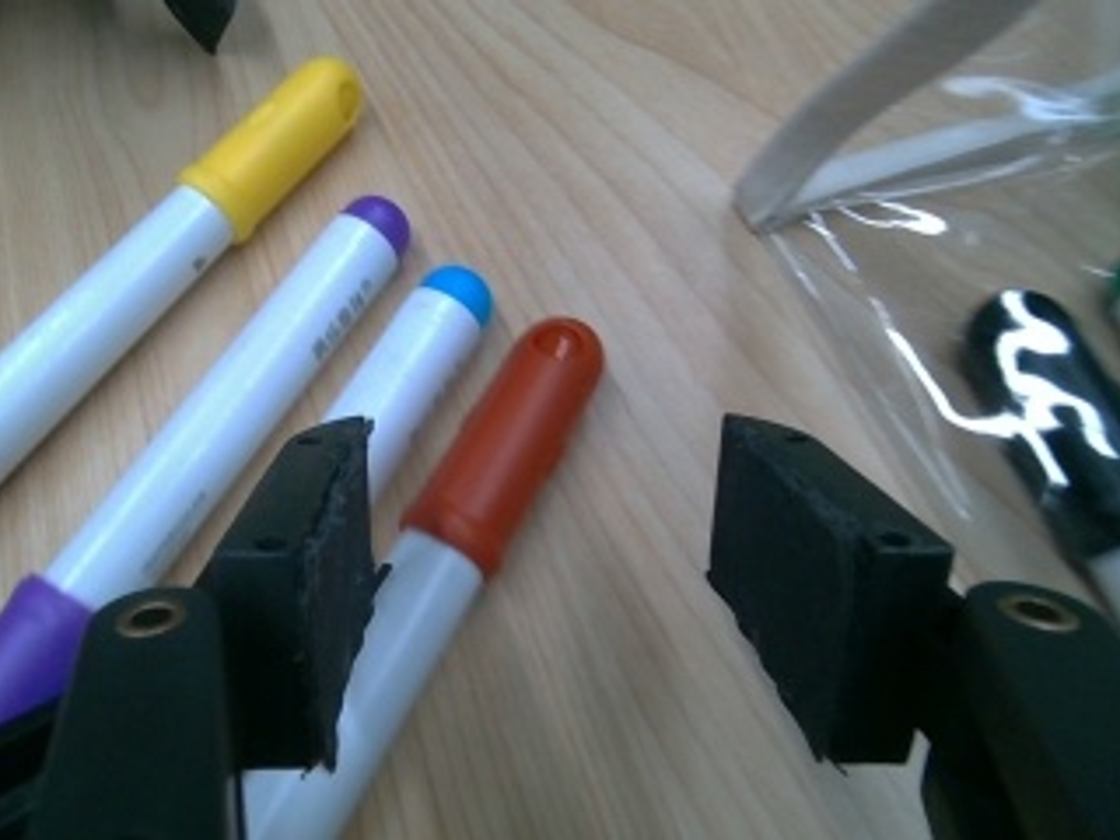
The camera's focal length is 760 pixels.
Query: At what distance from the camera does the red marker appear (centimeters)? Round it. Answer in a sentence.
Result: Relative to the camera, the red marker sits at a depth of 11 centimeters.
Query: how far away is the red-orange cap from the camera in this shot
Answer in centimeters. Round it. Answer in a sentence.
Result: The red-orange cap has a depth from the camera of 12 centimeters.
